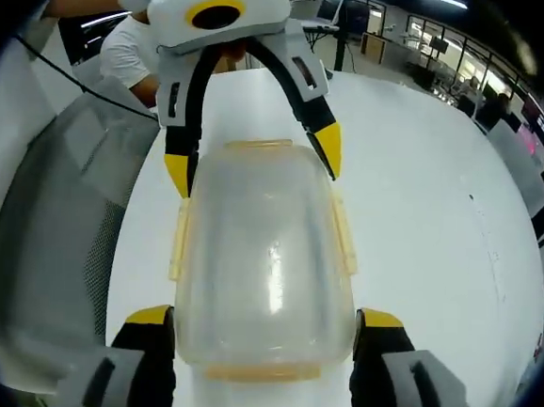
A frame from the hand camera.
est. distance the point at (250, 202) to the point at (403, 89) (centimeters)	71.4
estimated depth of the point at (135, 204) (centimeters)	22.7
estimated depth of the point at (216, 166) (centimeters)	16.4
